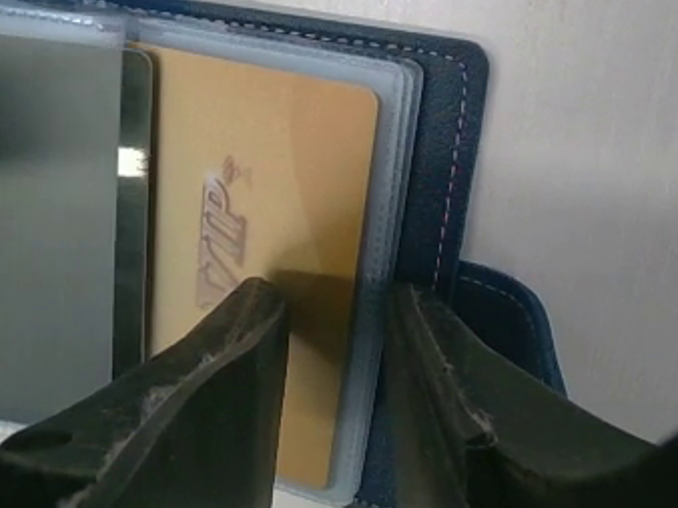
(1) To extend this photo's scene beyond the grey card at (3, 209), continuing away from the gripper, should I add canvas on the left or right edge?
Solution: left
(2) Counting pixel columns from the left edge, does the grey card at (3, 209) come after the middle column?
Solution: no
